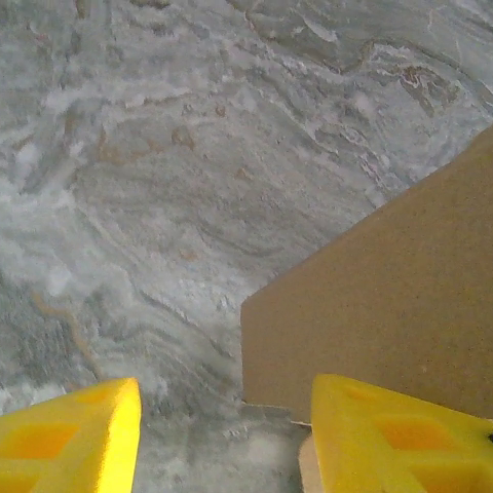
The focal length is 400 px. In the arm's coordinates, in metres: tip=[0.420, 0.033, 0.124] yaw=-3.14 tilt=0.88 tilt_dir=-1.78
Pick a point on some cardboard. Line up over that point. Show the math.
Cardboard: at (419, 303)
Going straight down, the gripper lands at: (167, 410)
Offset right in the picture ≈ 0.041 m
Offset up in the picture ≈ 0.020 m
Picture right, in the arm's axes = (cos(yaw), sin(yaw)) = (cos(-3.14), sin(-3.14)) = (-1.000, -0.002)
Picture up, in the arm's axes = (-sin(yaw), cos(yaw)) = (0.002, -1.000)
Move = offset right · picture right + offset up · picture up = 0.041 · (-1.000, -0.002) + 0.020 · (0.002, -1.000) = (-0.041, -0.020) m
Goal = tip + move = (0.420, 0.033) + (-0.041, -0.020) = (0.379, 0.013) m
Length of the move = √((-0.041)² + (-0.020)²) = 0.046 m
Lined up before moving (within 0.02 m)? 0.046 ≥ 0.02, so no
